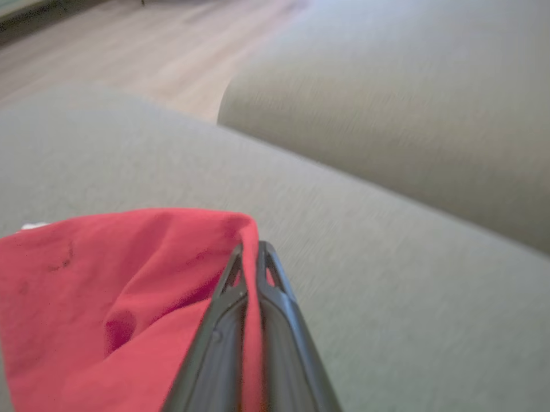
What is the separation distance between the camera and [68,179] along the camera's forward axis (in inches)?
10.56

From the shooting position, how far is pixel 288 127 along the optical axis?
434 millimetres

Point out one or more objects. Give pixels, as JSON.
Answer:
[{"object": "red garment", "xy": [112, 286]}]

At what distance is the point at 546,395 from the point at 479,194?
25.0 cm

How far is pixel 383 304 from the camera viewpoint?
0.195 meters

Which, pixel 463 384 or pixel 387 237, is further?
pixel 387 237

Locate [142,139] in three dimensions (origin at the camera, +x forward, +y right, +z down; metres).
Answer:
(0.319, -0.153, -0.077)

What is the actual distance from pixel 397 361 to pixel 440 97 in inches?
14.35

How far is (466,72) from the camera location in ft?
1.434

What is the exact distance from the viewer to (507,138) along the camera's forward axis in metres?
0.366

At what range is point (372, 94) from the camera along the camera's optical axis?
1.363 ft

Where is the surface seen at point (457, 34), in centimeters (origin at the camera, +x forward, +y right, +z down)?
(52.0, 31.1, -29.3)

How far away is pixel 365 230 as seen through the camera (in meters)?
0.241

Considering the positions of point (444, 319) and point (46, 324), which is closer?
point (46, 324)

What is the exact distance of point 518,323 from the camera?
192mm

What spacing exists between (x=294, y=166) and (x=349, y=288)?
14.2 cm

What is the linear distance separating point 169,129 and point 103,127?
8.3cm

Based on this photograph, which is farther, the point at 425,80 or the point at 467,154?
the point at 425,80
